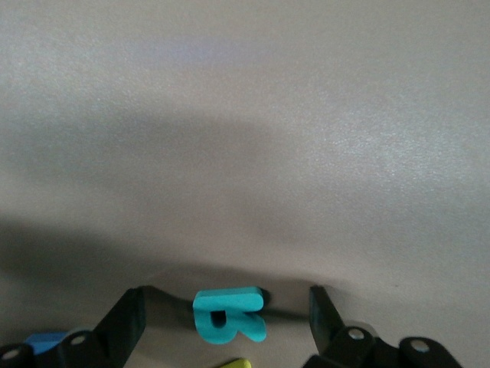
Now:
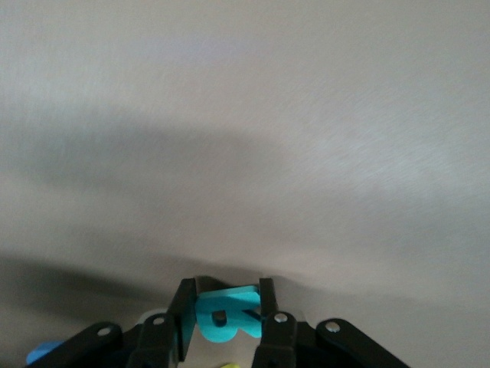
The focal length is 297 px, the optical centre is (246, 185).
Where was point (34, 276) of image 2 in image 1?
[25, 257]
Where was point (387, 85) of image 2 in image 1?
[434, 44]
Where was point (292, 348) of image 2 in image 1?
on the gripper
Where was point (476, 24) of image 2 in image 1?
out of view
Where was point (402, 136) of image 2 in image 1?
[447, 104]
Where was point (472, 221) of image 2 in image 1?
out of view
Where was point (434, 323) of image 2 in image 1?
[473, 316]
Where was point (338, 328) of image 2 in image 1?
on the gripper
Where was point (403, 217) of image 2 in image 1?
[444, 196]
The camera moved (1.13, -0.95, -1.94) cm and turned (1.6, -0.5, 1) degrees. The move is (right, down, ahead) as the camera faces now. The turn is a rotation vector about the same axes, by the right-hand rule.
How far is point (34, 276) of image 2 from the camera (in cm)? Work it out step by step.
In image 1: (25, 257)
Lens distortion: small
With the camera's turn undone = (25, 257) rotated by (-1.6, 0.5, -1) degrees = (29, 269)
Shift in y = 269 - 276 = -7 px, too small to triangulate
Depth ~ 16.7 cm
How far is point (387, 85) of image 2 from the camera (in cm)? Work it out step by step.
In image 1: (434, 44)
Lens distortion: small
With the camera's turn undone = (434, 44) rotated by (-1.6, 0.5, -1) degrees = (433, 50)
Shift in x = 433 - 387 = 46 px
Pixels from centre = 433 - 246 = 187 px
Depth = (focal length * move right - pixels from centre * move ahead) / shift = (297 * 1.13 - 187 * (-1.94)) / 46 = (335.61 - (-362.78)) / 46 = 698.39 / 46 = 15.2 cm
